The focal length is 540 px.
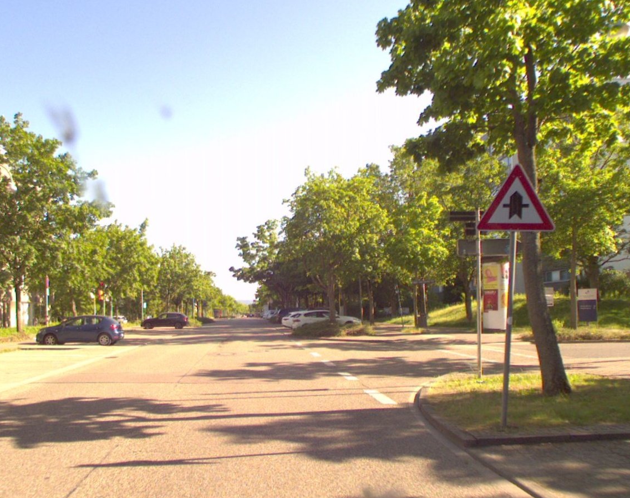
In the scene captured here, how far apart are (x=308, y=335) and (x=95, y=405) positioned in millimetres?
21569

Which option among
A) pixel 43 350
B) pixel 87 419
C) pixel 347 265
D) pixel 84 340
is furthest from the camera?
pixel 347 265

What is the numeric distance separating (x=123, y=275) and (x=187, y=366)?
30.6 m

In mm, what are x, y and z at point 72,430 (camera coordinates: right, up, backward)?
(-3060, -2250, -6277)

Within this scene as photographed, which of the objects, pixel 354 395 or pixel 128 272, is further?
pixel 128 272

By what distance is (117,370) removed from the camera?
13.5 m

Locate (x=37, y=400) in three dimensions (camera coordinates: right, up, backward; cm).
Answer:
(-497, -264, -887)

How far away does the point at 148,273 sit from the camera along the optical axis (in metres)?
43.8

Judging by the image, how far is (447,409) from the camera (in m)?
7.51

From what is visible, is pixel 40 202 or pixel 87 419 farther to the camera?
pixel 40 202

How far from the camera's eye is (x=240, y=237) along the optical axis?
65.9 metres

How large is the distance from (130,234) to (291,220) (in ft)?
73.6

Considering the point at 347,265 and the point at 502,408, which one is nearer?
the point at 502,408

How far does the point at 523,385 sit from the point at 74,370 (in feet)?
36.2

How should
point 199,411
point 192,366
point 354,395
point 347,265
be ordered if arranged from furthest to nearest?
point 347,265
point 192,366
point 354,395
point 199,411

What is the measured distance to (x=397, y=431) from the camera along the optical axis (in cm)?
662

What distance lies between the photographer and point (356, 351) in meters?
19.2

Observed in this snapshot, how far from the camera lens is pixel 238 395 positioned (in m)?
9.38

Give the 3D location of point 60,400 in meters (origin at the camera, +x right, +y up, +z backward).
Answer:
(-4.49, -2.62, -8.79)

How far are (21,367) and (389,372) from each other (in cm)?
1033

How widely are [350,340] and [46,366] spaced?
15.1 metres

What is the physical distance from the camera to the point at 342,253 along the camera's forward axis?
94.9 feet

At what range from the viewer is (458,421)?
265 inches
